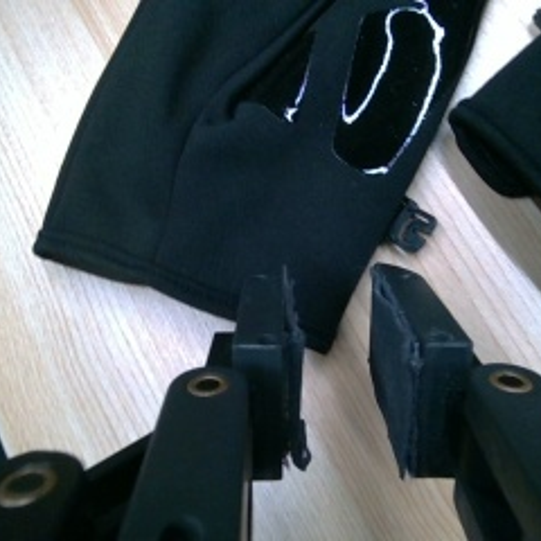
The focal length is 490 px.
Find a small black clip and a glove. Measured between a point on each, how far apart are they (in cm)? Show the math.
Small black clip: at (415, 222), depth ≈ 12.8 cm
Glove: at (269, 104), depth ≈ 12.9 cm
Difference across the image ≈ 4.9 cm
Depth difference = 12.9 − 12.8 = 0.1 cm
Distance = √(difference across the image² + depth difference²) = √(4.9² + 0.1²) = 4.9 cm
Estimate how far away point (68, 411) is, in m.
0.139
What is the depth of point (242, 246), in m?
0.123
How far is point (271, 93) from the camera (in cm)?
13.0
